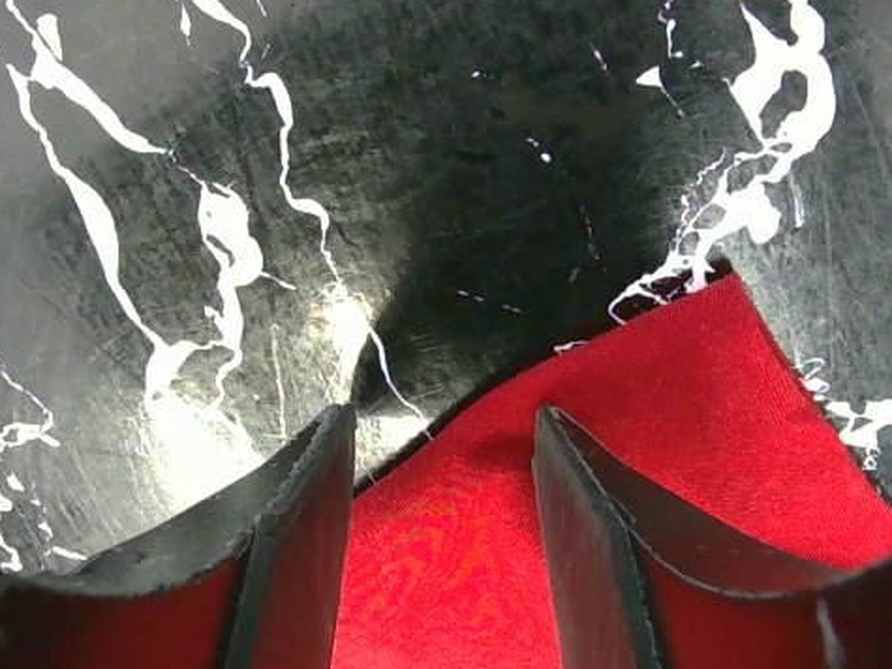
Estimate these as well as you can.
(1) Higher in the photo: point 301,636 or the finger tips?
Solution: The finger tips.
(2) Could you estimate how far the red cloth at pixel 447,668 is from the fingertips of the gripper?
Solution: Roughly 69 millimeters.
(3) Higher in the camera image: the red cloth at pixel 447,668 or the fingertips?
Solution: The fingertips.
